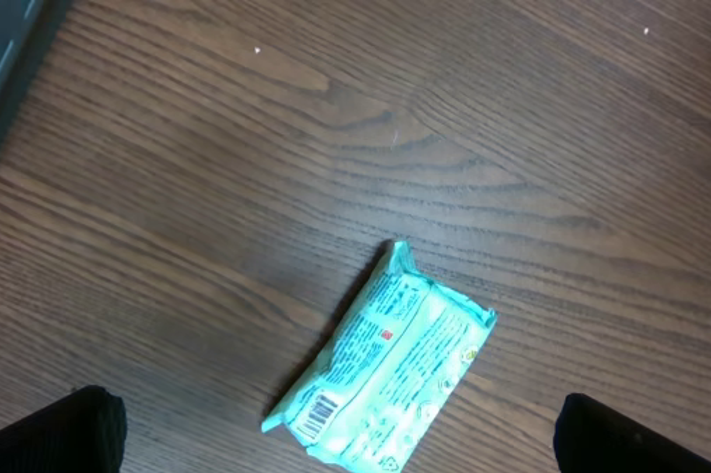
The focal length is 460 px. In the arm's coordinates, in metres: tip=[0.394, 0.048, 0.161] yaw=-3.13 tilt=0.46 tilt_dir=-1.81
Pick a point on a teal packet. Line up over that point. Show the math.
Teal packet: pixel (357, 410)
Going straight down, the gripper lands at: (297, 309)
Gap right in the image ≈ 0.032 m
Gap up in the image ≈ -0.052 m
Image right, in the arm's axes = (cos(yaw), sin(yaw)) = (cos(-3.13), sin(-3.13)) = (-1.000, -0.012)
Image up, in the arm's axes = (-sin(yaw), cos(yaw)) = (0.012, -1.000)
Move = gap right · image right + gap up · image up = 0.032 · (-1.000, -0.012) + (-0.052) · (0.012, -1.000) = (-0.033, 0.052) m
Target = tip + move = (0.394, 0.048) + (-0.033, 0.052) = (0.361, 0.100) m
Length of the move = √((-0.033)² + 0.052²) = 0.062 m
Already lined up (within 0.02 m)? 0.062 ≥ 0.02, so no
